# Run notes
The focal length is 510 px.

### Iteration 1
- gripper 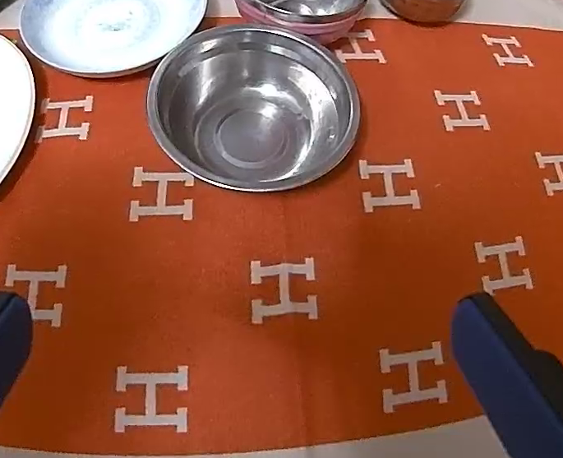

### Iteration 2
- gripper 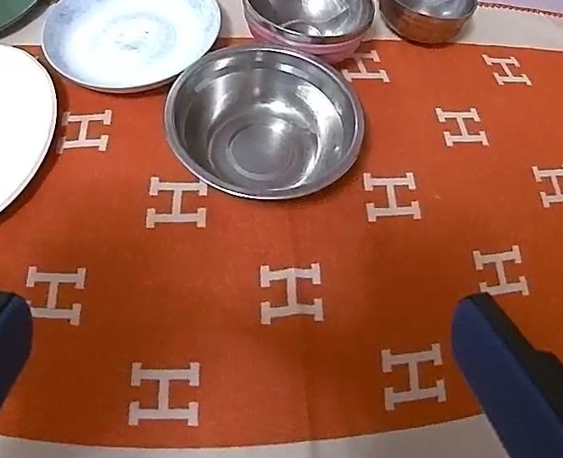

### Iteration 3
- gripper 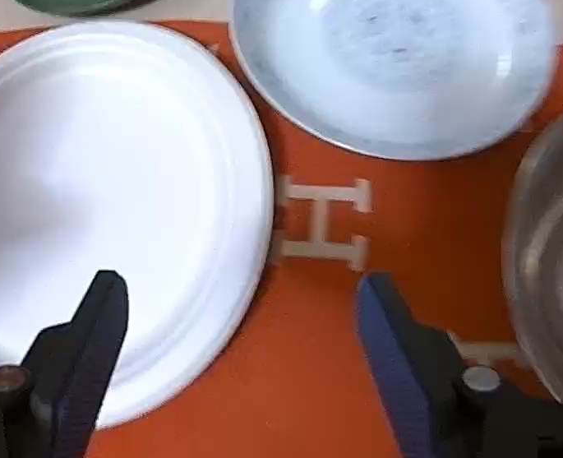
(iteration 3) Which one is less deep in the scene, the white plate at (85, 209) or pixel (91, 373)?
pixel (91, 373)
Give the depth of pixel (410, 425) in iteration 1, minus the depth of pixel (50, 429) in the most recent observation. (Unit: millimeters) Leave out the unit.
240
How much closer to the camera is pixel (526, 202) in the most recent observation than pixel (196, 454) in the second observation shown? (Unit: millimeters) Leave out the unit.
116
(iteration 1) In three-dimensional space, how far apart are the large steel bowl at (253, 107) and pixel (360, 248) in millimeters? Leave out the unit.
143
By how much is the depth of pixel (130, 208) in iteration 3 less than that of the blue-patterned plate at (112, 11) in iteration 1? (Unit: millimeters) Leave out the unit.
180
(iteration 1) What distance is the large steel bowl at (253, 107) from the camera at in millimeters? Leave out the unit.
400
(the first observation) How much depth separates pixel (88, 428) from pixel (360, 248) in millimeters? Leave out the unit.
75
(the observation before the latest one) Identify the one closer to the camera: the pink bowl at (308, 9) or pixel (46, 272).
pixel (46, 272)
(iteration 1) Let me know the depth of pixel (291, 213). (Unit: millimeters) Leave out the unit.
368
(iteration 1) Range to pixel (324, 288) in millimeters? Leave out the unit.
346
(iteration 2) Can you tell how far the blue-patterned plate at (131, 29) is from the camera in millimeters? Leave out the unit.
463
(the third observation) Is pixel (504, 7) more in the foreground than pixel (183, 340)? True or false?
False.
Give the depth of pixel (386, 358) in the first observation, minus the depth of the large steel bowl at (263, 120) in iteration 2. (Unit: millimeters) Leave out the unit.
-98
